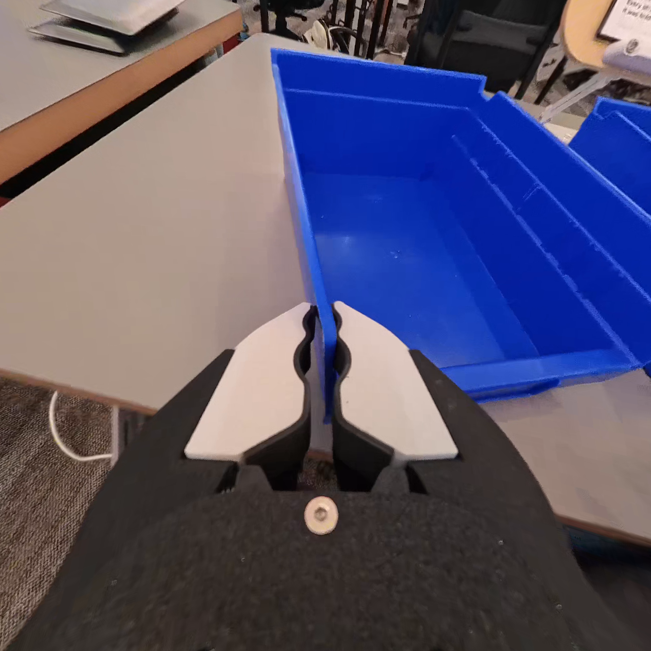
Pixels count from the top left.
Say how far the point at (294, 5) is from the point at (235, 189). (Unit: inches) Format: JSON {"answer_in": 115.2}
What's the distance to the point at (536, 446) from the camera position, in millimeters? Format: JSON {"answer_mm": 186}
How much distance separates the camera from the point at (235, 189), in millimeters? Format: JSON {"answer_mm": 289}
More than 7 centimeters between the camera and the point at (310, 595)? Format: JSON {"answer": false}
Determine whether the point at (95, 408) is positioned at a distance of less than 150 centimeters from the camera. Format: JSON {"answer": true}
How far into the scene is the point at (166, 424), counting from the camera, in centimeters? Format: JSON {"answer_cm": 6.9}
